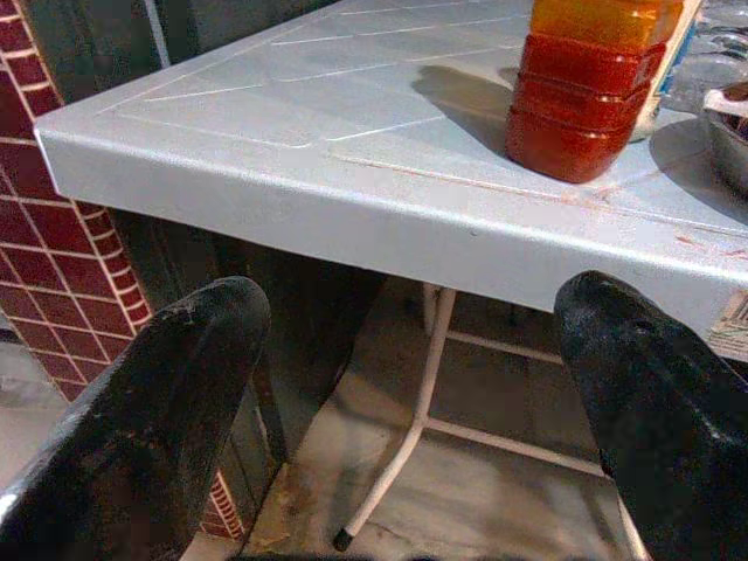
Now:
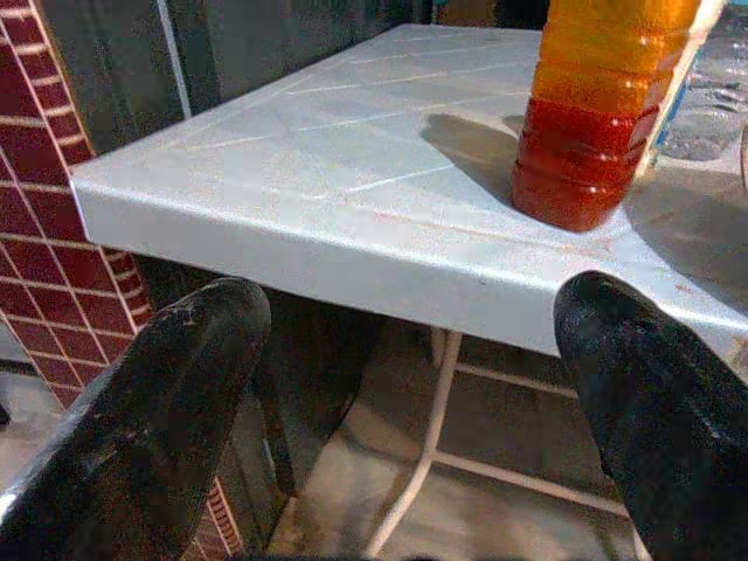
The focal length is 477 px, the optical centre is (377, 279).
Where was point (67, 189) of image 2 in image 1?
[34, 141]
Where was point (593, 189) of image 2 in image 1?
[593, 135]
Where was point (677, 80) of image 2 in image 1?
[686, 16]
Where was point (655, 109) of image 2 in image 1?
[661, 47]
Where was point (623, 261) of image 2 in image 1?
[623, 212]
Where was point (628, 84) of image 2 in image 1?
[635, 14]
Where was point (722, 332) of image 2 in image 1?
[722, 284]
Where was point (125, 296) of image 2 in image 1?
[104, 258]
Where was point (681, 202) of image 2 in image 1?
[684, 154]
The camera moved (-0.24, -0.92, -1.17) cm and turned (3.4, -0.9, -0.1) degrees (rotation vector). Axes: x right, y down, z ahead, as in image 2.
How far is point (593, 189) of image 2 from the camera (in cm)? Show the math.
Match in image 1: (593, 135)
Lens distortion: small
With the camera's turn undone = (593, 135) rotated by (-3.4, 0.9, 0.1) degrees = (599, 165)
Shift in y = 165 - 189 = -24 px
Pixels from centre = 165 - 279 = -114 px
Depth = (focal length * move down - pixels from centre * move ahead) / shift = (477 * (-0.92) - (-114) * (-1.17)) / (-24) = (-438.84 - 133.38) / (-24) = -572.22 / (-24) = 23.8 cm
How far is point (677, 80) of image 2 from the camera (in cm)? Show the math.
Match in image 1: (686, 16)
Lens distortion: small
With the camera's turn undone = (686, 16) rotated by (-3.4, 0.9, 0.1) degrees = (688, 50)
Shift in y = 50 - 80 = -30 px
Pixels from centre = 50 - 279 = -229 px
Depth = (focal length * move down - pixels from centre * move ahead) / shift = (477 * (-0.92) - (-229) * (-1.17)) / (-30) = (-438.84 - 267.93) / (-30) = -706.77 / (-30) = 23.6 cm
